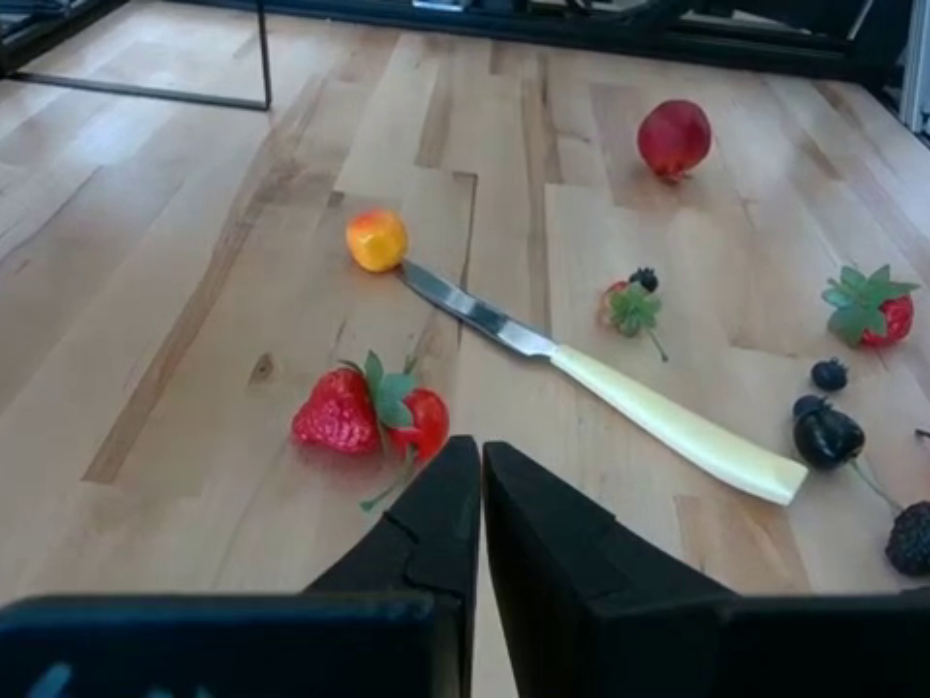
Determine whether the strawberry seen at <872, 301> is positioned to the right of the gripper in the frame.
yes
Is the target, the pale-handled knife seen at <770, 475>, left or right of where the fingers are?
right
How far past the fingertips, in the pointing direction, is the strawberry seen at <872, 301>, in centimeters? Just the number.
19.9
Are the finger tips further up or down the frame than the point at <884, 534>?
up
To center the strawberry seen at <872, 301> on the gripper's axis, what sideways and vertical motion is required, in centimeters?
right 20.9, down 2.4
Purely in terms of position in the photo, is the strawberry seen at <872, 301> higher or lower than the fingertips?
higher
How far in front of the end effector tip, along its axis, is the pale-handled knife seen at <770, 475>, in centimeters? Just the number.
10.9
